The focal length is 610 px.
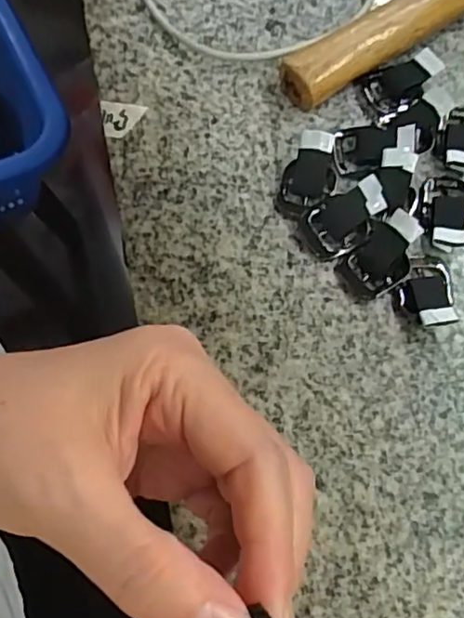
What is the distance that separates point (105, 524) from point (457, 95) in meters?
0.287

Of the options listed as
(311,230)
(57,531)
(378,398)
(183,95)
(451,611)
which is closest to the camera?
(57,531)

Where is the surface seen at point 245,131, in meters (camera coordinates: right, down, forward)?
(0.007, -0.084, 0.318)

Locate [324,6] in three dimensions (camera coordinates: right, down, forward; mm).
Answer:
(49, -156, 353)

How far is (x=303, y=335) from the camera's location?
0.896 feet

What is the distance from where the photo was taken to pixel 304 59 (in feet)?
1.021

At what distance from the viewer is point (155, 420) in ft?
0.537

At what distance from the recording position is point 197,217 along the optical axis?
0.297 metres

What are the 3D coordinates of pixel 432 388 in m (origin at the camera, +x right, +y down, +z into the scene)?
(0.088, 0.036, 0.264)

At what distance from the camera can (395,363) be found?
269mm

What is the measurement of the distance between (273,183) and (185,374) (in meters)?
0.165

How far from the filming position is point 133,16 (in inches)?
13.63

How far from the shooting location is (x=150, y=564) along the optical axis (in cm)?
13.3

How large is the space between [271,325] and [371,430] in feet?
0.210

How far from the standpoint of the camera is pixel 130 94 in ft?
1.070

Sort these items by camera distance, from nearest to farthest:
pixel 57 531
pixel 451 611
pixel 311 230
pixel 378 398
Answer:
pixel 57 531, pixel 451 611, pixel 378 398, pixel 311 230

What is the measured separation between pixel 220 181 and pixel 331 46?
3.30 inches

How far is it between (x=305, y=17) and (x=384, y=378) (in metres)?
0.201

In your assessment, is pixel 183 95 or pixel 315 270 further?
pixel 183 95

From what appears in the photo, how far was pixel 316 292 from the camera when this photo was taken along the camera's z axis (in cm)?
28.2

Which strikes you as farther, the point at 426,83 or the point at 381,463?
the point at 426,83

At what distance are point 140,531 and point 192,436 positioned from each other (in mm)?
32

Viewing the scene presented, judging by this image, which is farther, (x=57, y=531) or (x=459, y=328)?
(x=459, y=328)
